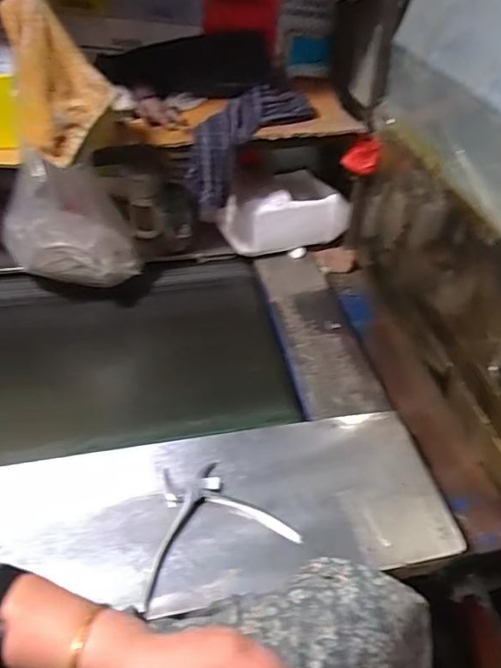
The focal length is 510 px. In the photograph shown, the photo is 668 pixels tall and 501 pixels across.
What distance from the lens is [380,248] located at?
3.682 ft

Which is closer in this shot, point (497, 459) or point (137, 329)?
point (497, 459)

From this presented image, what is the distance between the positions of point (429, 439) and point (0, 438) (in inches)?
29.08

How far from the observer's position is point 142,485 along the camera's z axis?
0.694m

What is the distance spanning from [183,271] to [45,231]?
0.306m

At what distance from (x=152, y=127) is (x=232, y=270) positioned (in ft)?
1.075

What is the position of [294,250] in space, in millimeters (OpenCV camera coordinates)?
(98, -184, 1121)

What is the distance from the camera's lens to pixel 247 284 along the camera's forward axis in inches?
41.86

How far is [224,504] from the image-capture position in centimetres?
67.5

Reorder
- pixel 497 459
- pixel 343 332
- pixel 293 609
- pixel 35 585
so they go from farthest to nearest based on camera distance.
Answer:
pixel 343 332, pixel 497 459, pixel 293 609, pixel 35 585

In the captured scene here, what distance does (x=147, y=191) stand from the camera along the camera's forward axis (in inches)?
45.16

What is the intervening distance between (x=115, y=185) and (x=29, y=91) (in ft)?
1.342

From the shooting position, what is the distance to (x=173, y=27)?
0.971 metres

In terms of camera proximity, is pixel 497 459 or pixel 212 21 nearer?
pixel 497 459

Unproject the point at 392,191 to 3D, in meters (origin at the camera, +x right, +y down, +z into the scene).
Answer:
(0.292, -0.294, 1.029)

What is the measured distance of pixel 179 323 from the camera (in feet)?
3.175

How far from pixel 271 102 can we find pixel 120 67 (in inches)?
13.32

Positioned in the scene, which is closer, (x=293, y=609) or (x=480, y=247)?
(x=293, y=609)

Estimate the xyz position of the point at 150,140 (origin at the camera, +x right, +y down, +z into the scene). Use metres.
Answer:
(-0.181, -0.354, 0.936)

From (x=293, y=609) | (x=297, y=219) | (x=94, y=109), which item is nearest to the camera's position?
(x=293, y=609)

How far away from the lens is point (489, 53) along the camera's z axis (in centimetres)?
65.2

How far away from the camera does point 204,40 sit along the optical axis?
1015mm

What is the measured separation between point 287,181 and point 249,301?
1.039ft
